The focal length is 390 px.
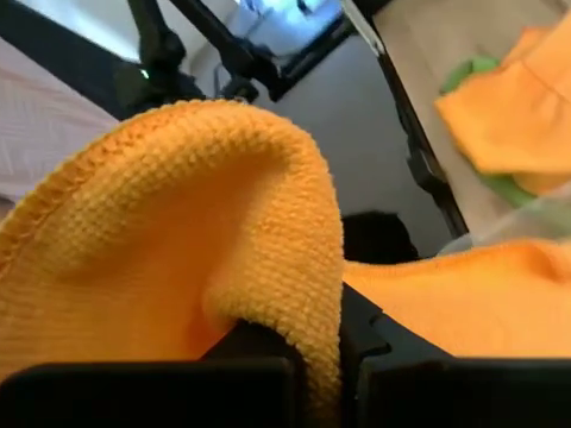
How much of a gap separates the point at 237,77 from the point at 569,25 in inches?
23.17

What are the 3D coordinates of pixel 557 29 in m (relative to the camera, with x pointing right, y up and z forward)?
(0.319, 0.218, 0.462)

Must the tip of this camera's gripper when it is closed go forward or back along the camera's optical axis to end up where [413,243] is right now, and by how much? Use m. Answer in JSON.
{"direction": "forward", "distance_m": 0.453}

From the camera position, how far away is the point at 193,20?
0.78 meters

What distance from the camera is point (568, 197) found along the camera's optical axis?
42.5cm

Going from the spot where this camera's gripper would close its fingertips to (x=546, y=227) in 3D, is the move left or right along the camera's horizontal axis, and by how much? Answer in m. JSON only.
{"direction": "right", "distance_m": 0.283}

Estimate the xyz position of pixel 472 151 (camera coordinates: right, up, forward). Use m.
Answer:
(0.231, 0.077, 0.483)

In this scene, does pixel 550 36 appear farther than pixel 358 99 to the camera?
No

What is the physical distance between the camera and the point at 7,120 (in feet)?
5.51

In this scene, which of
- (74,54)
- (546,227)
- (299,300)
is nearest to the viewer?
(299,300)

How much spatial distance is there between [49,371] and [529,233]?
1.673ft

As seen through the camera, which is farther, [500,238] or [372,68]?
[372,68]

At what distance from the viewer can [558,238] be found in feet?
1.39

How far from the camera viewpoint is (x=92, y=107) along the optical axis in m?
2.02

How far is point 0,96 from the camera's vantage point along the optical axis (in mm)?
1722

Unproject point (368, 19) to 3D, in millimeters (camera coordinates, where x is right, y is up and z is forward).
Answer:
(169, 399, 795)

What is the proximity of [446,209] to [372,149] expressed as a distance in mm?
192

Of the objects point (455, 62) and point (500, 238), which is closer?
point (500, 238)

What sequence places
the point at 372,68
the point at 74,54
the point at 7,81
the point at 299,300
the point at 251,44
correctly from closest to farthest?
1. the point at 299,300
2. the point at 372,68
3. the point at 251,44
4. the point at 7,81
5. the point at 74,54

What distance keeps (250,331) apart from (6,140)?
2.01 metres

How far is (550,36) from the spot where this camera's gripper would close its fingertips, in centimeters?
52.3

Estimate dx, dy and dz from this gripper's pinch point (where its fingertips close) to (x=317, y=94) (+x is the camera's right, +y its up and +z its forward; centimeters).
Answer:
(6.2, 28.3, 74.7)

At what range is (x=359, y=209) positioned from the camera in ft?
2.15

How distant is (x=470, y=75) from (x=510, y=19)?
0.394ft

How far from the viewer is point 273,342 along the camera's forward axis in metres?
0.06

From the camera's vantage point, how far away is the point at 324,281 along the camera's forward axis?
0.07 m
